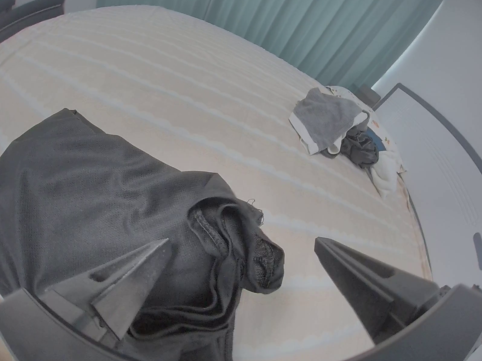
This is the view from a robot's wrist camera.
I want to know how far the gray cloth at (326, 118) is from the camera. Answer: About 338 millimeters
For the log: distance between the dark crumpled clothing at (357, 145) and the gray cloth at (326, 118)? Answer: About 145 millimeters
